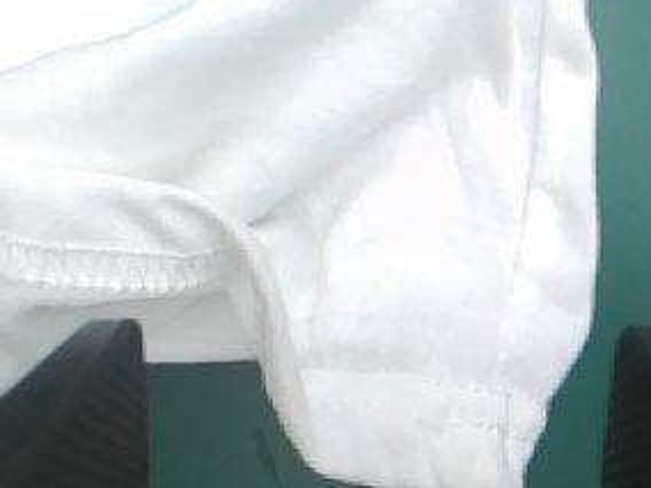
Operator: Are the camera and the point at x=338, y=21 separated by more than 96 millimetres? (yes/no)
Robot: yes
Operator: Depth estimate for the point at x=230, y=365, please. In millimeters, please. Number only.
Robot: 224
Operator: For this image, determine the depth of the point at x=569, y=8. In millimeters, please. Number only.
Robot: 200
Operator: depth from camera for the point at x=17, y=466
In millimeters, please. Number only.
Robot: 91
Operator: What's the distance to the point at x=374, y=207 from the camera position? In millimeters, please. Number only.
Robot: 209
